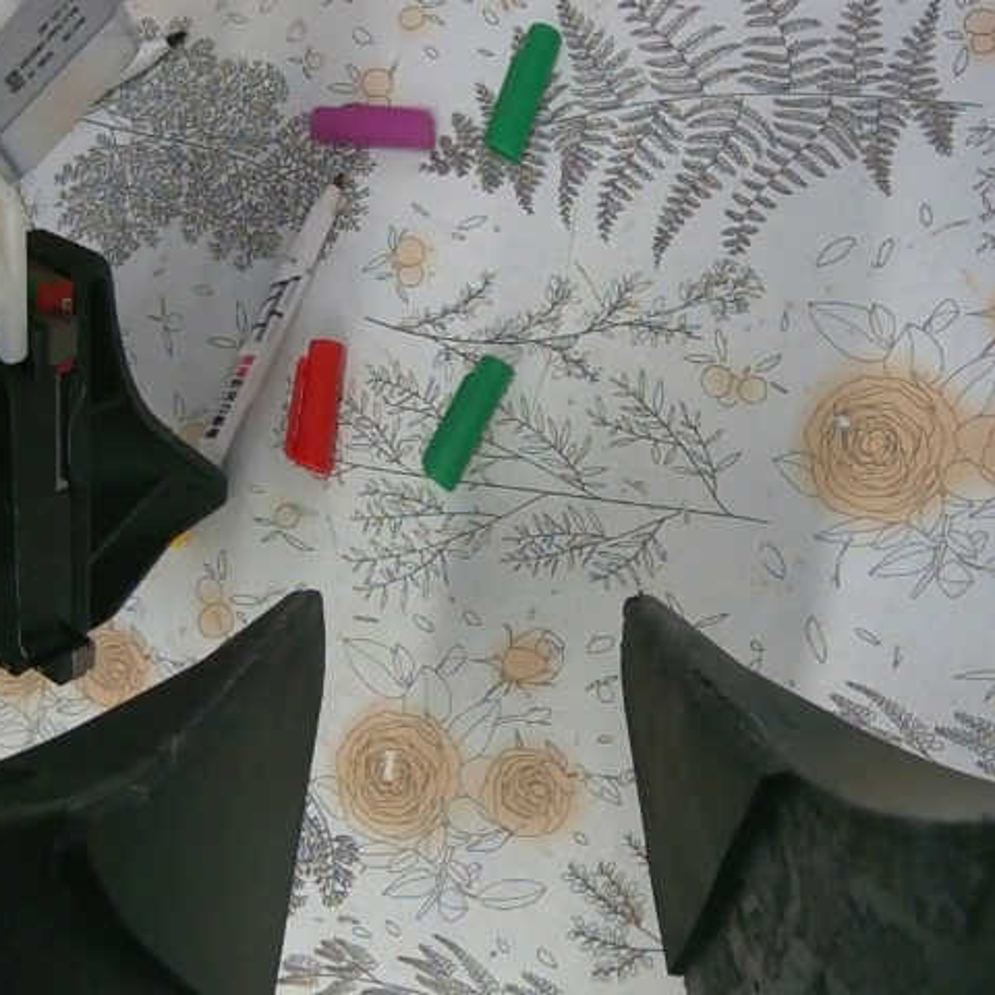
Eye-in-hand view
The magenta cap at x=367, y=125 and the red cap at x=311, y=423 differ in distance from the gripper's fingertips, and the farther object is the magenta cap.
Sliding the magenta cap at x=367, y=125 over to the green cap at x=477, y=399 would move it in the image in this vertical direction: down.
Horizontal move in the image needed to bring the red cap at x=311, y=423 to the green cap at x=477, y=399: right.
